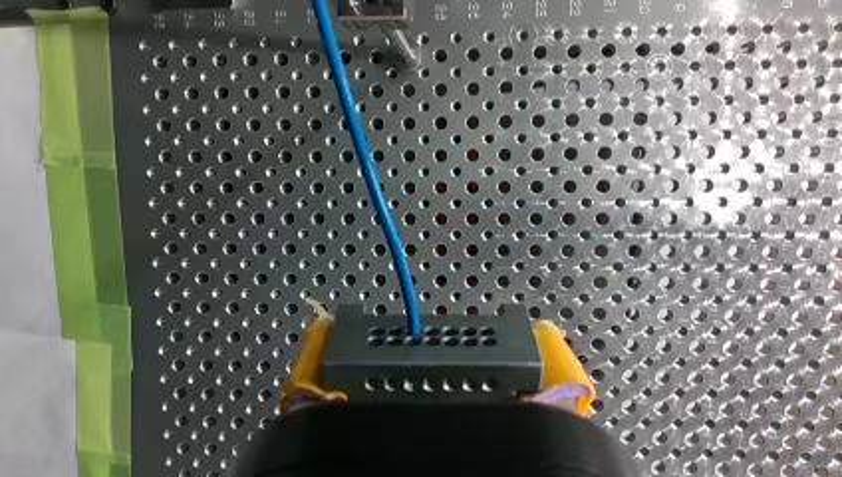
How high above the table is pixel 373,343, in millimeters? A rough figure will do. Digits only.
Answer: 266
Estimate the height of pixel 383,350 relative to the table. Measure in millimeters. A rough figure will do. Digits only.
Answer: 270
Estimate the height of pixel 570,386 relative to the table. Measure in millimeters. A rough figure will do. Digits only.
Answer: 269
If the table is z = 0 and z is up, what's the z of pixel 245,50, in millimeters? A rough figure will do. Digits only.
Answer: 0
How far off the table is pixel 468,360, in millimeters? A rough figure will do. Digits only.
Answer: 272
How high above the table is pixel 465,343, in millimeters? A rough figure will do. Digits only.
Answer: 266
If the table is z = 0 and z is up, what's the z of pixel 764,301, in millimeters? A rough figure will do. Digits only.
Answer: 0
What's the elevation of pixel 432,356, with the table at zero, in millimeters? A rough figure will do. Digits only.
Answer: 271
